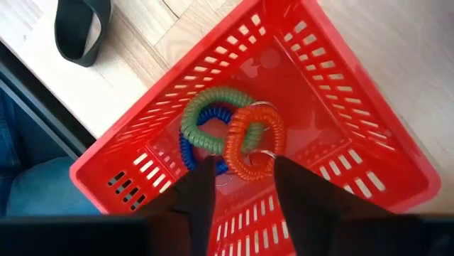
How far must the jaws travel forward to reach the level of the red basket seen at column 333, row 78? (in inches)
0.7 in from the fingertips.
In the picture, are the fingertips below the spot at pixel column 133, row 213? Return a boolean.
False.
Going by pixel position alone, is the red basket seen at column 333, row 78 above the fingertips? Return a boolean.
True.
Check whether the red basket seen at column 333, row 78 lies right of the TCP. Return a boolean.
True
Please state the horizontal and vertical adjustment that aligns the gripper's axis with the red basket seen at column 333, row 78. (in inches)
Move the gripper 1.6 in right and 1.5 in up.
